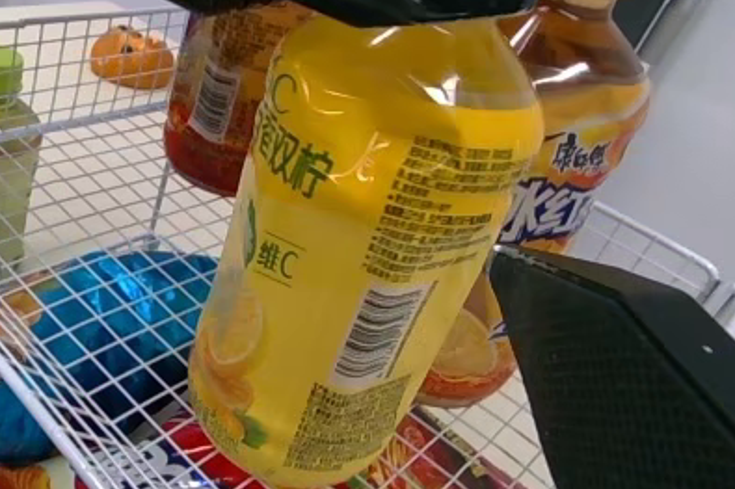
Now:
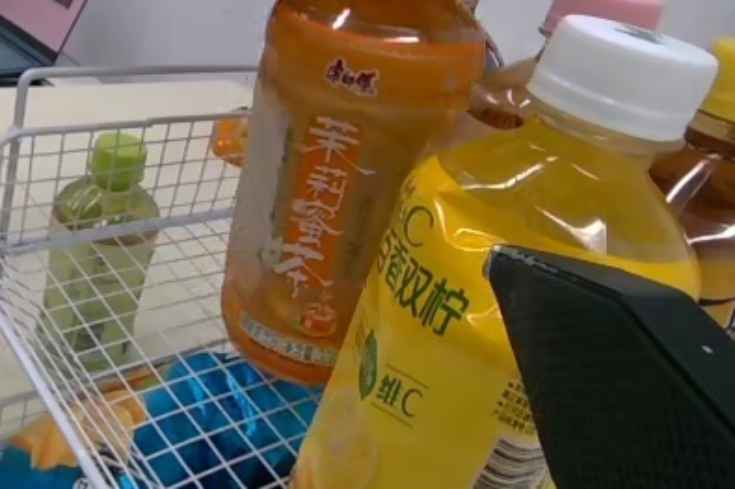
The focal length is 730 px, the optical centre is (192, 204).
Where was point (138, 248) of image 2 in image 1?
[22, 154]
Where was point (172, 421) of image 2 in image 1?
[65, 307]
